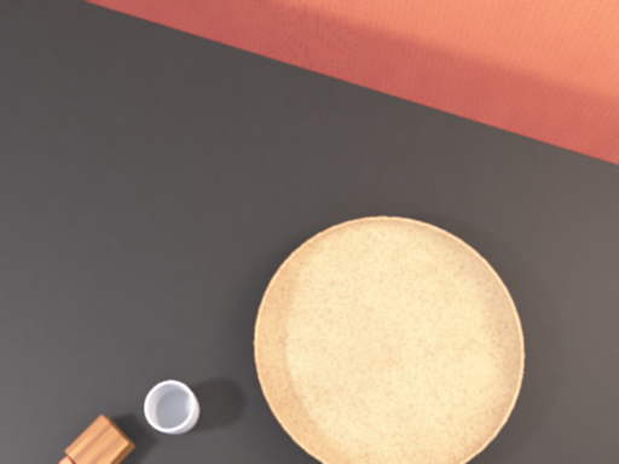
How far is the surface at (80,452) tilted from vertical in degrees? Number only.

90

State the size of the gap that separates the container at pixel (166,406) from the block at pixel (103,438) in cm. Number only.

2.6

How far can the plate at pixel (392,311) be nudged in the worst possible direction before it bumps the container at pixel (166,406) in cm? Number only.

5.9

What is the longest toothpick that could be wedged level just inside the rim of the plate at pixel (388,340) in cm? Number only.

23.8

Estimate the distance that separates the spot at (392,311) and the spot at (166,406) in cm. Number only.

22.7

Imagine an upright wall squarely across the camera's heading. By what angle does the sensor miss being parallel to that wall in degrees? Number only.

68

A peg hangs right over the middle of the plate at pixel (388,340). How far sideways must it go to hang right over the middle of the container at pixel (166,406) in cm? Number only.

20.1

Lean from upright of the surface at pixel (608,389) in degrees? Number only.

90

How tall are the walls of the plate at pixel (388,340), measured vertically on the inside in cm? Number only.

2.3

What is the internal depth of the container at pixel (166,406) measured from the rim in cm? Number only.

3.2

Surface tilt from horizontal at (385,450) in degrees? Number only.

2

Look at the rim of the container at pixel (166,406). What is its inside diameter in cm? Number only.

3.9

